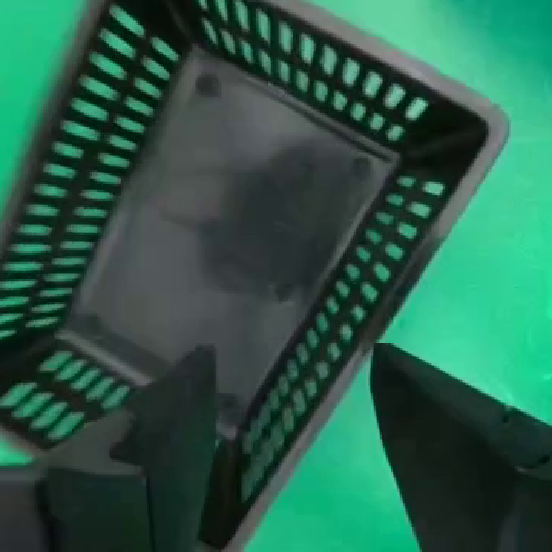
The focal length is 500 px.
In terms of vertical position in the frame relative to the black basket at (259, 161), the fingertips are further down.
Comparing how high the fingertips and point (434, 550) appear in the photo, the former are higher.
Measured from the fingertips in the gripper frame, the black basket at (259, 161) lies 0.6 centimeters left, 3.2 centimeters up and 9.3 centimeters forward.
